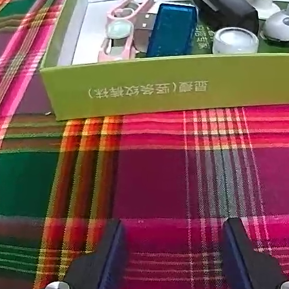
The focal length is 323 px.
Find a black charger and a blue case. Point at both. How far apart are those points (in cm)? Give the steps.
Black charger: pixel (225, 1), depth ≈ 19.9 cm
Blue case: pixel (172, 28), depth ≈ 16.7 cm
Gap in the image plane ≈ 4.8 cm
Depth gap = 19.9 − 16.7 = 3.2 cm
Distance = √(gap in the image plane² + depth gap²) = √(4.8² + 3.2²) = 5.8 cm
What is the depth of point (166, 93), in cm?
15.8
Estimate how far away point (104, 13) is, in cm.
24.1
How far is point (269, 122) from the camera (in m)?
0.164
